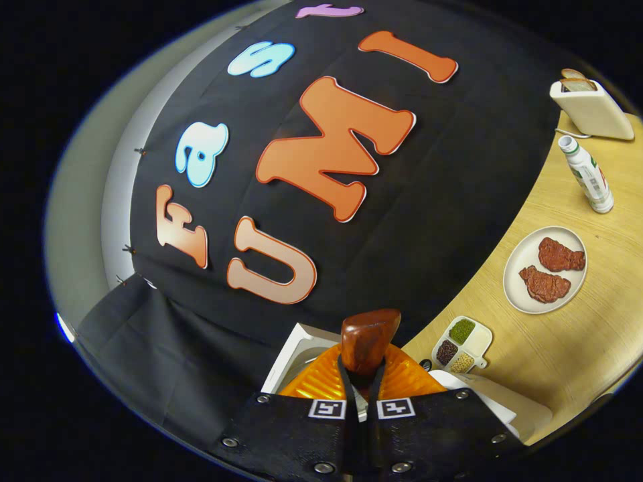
Camera-to-spot at pixel (291, 272) range? (Unit: cm) Just the number. 67.1
What's the z-distance of the point @ (367, 338) from the camera? (Unit: cm) Just the number. 9.1
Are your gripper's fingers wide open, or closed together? Closed together, or nearly so
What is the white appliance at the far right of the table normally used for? Toasting bread
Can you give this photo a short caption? Gripper view of a kitchen-style tabletop setup
